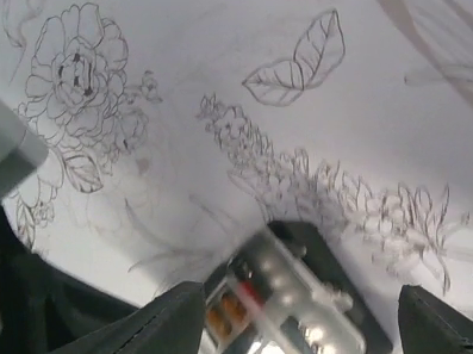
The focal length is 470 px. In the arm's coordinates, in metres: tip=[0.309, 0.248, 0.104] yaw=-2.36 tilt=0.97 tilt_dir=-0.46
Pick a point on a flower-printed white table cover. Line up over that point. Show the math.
Flower-printed white table cover: at (466, 110)
Spot straight below the gripper: (382, 276)
Offset right in the image ≈ 0.042 m
Offset up in the image ≈ 0.078 m
Image right, in the arm's axes = (cos(yaw), sin(yaw)) = (cos(-2.36), sin(-2.36)) = (-0.710, -0.704)
Image up, in the arm's axes = (-sin(yaw), cos(yaw)) = (0.704, -0.710)
Move = offset right · image right + offset up · image up = 0.042 · (-0.710, -0.704) + 0.078 · (0.704, -0.710) = (0.025, -0.085) m
New position = tip + move = (0.309, 0.248) + (0.025, -0.085) = (0.334, 0.163) m
Distance to move = √(0.025² + (-0.085)²) = 0.089 m
Lined up to begin with (within 0.02 m)? 0.089 ≥ 0.02, so no
